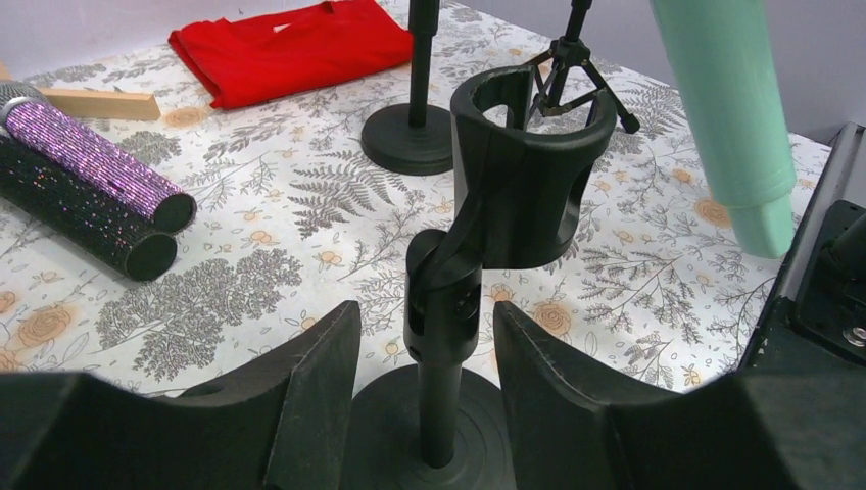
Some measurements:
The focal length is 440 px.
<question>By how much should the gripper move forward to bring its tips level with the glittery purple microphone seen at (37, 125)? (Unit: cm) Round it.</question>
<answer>22 centimetres</answer>
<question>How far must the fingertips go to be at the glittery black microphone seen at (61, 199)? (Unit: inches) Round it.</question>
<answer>12 inches</answer>
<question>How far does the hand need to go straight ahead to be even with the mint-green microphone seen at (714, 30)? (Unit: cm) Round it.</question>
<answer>8 centimetres</answer>
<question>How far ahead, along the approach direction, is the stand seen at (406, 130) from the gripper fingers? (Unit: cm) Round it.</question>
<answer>28 centimetres</answer>
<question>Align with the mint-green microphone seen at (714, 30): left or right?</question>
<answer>right</answer>
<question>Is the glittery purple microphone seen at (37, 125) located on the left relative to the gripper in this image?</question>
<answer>yes</answer>
